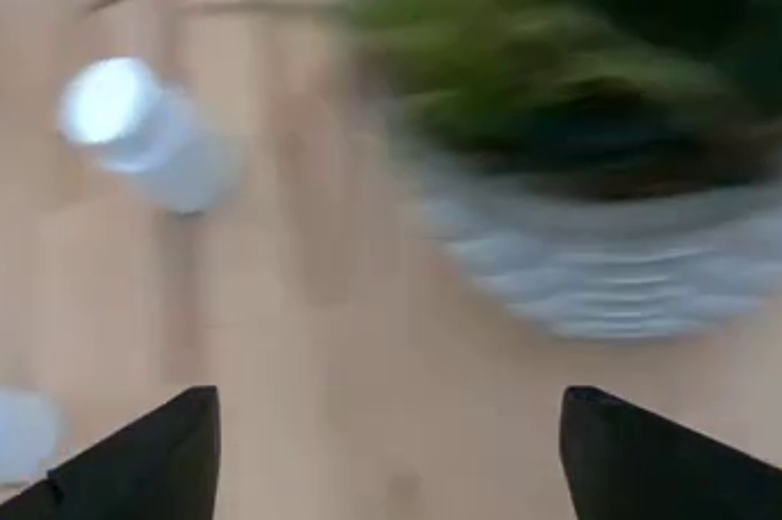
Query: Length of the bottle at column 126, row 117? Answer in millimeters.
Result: 77 mm
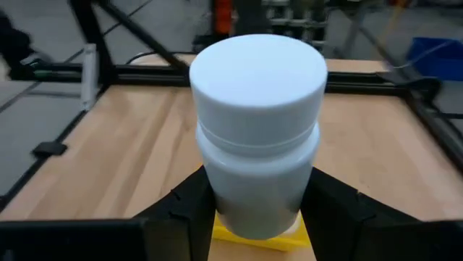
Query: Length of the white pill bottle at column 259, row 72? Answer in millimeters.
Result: 75 mm
